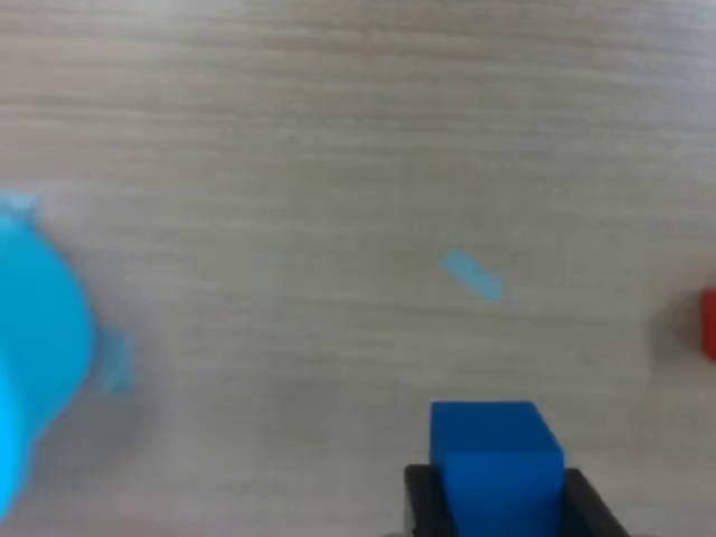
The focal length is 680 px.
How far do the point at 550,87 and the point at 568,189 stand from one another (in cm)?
3.3

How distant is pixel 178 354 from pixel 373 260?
0.245ft

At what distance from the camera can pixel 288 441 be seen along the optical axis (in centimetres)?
24.6

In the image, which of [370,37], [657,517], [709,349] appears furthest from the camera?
[657,517]

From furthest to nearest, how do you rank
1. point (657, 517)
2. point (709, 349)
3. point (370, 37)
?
1. point (657, 517)
2. point (709, 349)
3. point (370, 37)

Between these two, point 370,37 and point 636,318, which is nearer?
point 370,37

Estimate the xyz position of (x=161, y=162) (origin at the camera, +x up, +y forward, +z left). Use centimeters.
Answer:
(3.4, 21.7, 6.2)

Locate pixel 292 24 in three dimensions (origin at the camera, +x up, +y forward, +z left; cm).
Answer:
(7.4, 20.5, 1.9)

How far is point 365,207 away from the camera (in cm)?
22.2

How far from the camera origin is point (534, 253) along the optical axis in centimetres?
22.7

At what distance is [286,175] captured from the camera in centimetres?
21.8

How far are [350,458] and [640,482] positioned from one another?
106 millimetres

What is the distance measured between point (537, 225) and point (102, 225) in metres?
0.14

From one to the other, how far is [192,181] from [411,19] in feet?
0.28

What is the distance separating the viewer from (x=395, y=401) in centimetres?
24.2

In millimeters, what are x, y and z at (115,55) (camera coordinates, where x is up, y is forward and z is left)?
(65, 208, 72)

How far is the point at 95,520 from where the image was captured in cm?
25.4

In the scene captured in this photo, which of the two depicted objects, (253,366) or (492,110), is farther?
(253,366)

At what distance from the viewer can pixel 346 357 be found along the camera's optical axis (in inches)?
9.32

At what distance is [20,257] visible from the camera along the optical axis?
0.20 meters

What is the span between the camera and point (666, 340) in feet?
0.77

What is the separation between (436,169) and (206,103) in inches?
2.94

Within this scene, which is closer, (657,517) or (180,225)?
(180,225)
